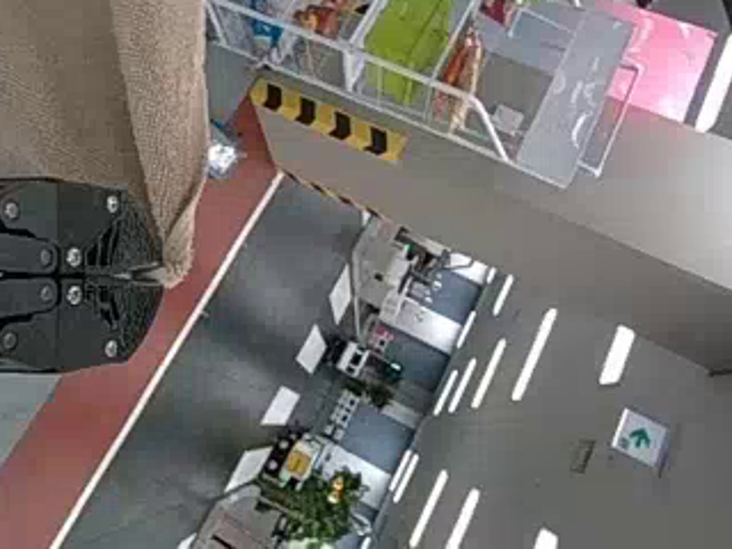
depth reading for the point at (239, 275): 3.36m.
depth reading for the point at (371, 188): 2.72m.
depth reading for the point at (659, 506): 2.66m.
